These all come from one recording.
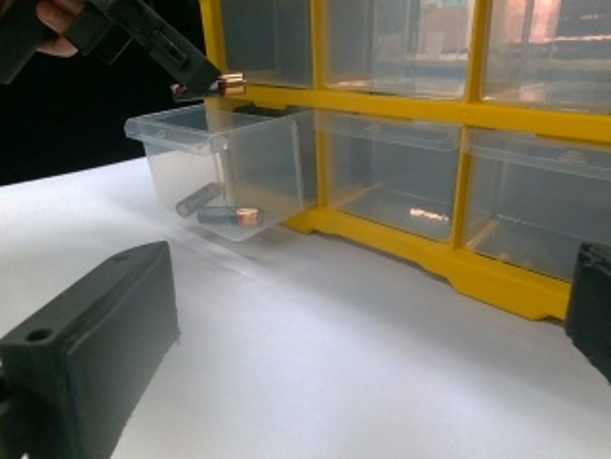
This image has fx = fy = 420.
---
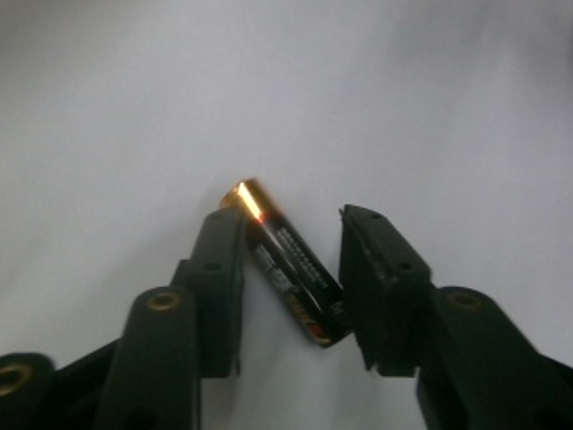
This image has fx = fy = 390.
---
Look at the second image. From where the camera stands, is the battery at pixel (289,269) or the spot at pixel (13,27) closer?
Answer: The battery at pixel (289,269).
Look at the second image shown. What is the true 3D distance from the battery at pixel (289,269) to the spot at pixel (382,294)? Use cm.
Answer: ~3.3 centimetres.
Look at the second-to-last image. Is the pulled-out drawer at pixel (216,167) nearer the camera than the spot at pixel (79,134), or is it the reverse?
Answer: The pulled-out drawer at pixel (216,167).
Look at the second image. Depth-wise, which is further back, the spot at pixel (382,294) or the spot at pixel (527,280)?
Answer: The spot at pixel (527,280).
